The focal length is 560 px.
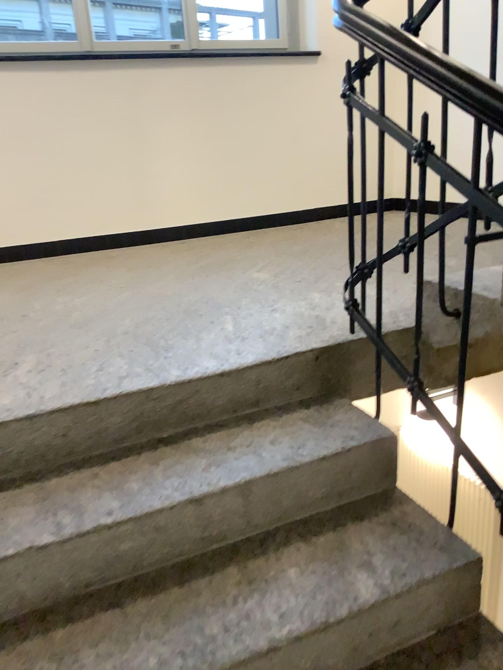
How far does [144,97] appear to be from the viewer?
3344 mm

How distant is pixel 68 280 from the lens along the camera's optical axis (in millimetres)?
2703

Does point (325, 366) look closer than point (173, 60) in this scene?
Yes

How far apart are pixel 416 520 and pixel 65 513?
0.80 metres

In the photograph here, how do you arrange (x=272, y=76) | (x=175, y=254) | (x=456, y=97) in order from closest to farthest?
(x=456, y=97) < (x=175, y=254) < (x=272, y=76)

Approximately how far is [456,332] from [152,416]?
3.04ft

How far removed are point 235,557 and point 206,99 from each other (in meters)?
2.99

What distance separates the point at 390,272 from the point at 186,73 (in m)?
2.02

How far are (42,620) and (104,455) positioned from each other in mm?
412

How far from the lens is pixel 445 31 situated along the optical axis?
3.44m

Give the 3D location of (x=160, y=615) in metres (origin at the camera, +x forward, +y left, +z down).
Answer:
(1.10, 0.18, 0.57)

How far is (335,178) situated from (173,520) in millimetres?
3205

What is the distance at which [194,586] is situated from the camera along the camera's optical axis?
1.16 metres

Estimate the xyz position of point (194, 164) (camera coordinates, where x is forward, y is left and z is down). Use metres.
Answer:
(3.58, 0.36, -1.05)

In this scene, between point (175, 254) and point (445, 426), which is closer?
point (445, 426)

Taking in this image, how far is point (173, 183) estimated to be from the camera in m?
3.55

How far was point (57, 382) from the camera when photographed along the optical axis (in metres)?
1.50

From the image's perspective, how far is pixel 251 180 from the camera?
12.3 ft

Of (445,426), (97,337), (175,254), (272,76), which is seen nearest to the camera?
(445,426)

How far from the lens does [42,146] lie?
3.18m

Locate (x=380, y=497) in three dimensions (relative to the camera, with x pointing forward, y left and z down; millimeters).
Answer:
(1432, -333, 437)

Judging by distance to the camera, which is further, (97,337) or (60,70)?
(60,70)

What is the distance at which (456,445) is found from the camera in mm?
1259
